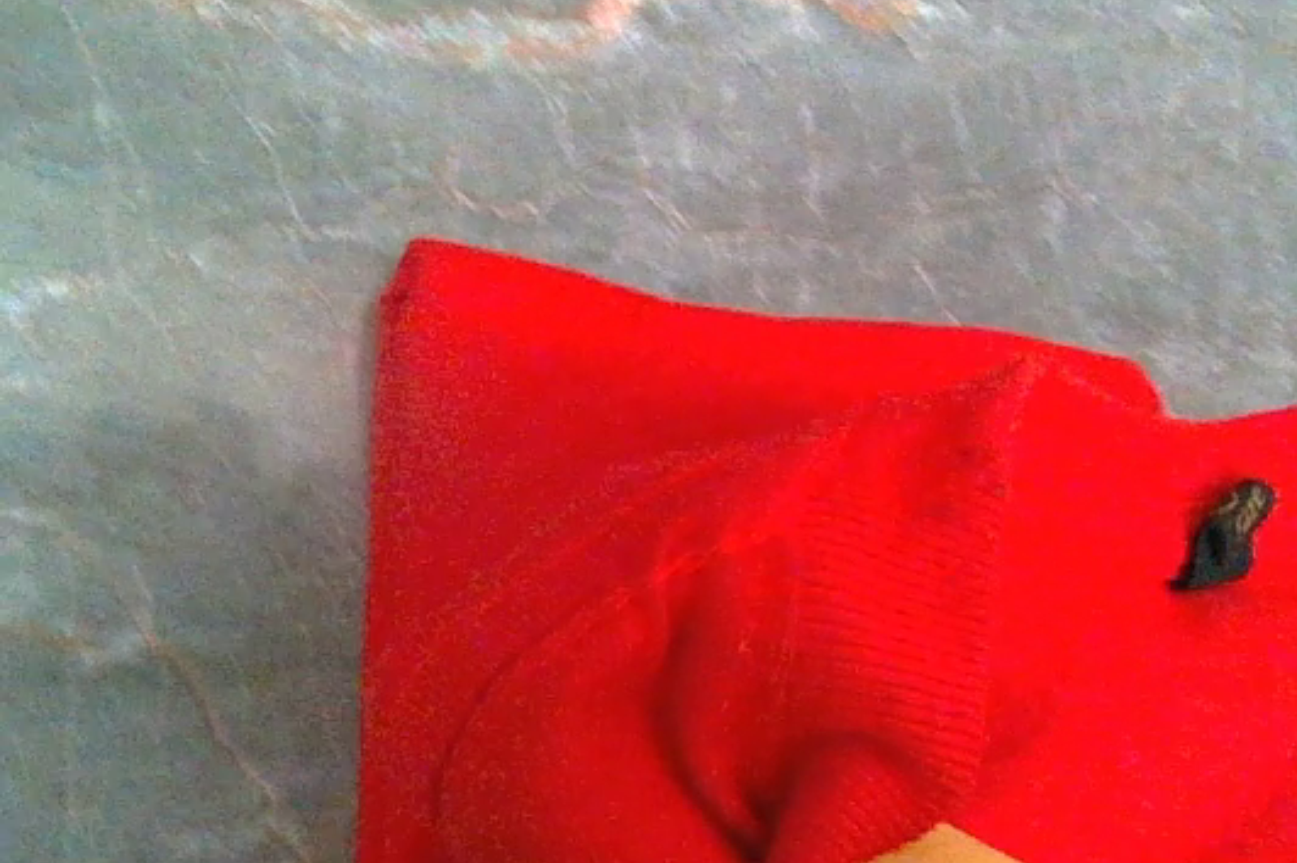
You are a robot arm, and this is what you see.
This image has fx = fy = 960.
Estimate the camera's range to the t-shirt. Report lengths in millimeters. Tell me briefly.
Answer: 78 millimetres or so.
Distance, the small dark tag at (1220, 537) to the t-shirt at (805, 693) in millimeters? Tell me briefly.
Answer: ~77 millimetres
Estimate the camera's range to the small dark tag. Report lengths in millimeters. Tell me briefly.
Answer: About 128 millimetres from the camera.
